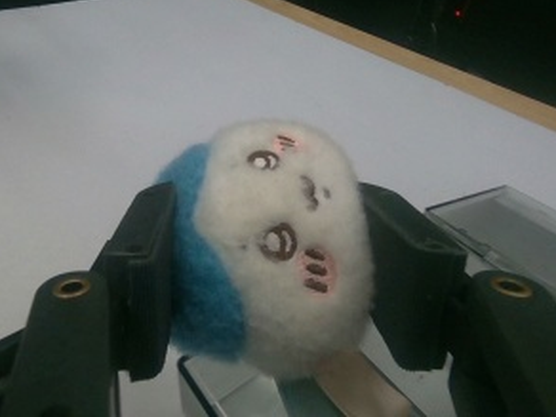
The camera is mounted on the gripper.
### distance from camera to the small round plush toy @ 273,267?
Roughly 7.1 centimetres from the viewpoint.

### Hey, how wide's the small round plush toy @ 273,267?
Somewhere near 3.8 centimetres.

